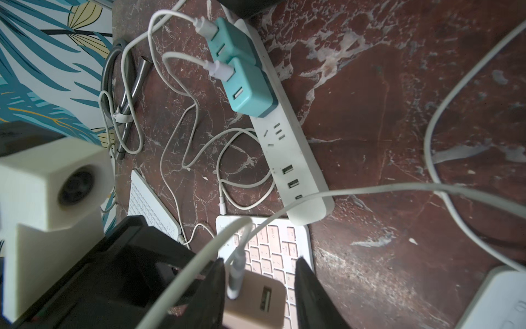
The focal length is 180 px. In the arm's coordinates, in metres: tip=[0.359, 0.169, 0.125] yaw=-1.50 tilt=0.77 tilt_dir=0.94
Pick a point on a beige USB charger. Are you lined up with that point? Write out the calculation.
Beige USB charger: pixel (256, 305)
Going straight down, the gripper lands at: (318, 222)
Gap right in the picture ~ -0.008 m
Gap up in the picture ~ -0.027 m
Picture right, in the arm's axes = (cos(yaw), sin(yaw)) = (cos(-1.50), sin(-1.50)) = (0.071, -0.997)
Picture up, in the arm's axes = (-sin(yaw), cos(yaw)) = (0.997, 0.071)
Move = gap right * picture right + gap up * picture up = -0.008 * (0.071, -0.997) + (-0.027) * (0.997, 0.071) = (-0.027, 0.006) m
Goal = tip + move = (0.359, 0.169) + (-0.027, 0.006) = (0.332, 0.175) m
Length of the move = sqrt((-0.027)**2 + 0.006**2) = 0.028 m
Lined up (within 0.02 m)? 0.028 >= 0.02, so no
